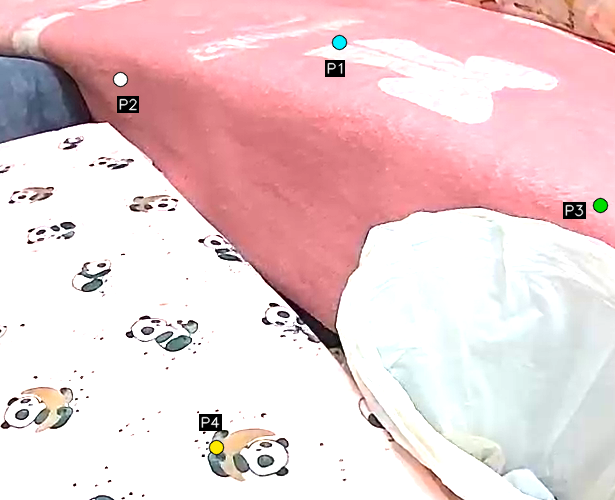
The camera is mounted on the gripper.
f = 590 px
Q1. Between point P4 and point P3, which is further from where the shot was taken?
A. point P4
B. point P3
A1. B. point P3

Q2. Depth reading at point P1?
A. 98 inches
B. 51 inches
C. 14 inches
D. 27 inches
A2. D. 27 inches

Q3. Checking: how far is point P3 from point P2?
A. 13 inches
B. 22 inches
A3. B. 22 inches

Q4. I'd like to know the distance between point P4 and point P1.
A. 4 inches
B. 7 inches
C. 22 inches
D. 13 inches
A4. C. 22 inches

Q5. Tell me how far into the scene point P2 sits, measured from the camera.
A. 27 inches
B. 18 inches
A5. A. 27 inches

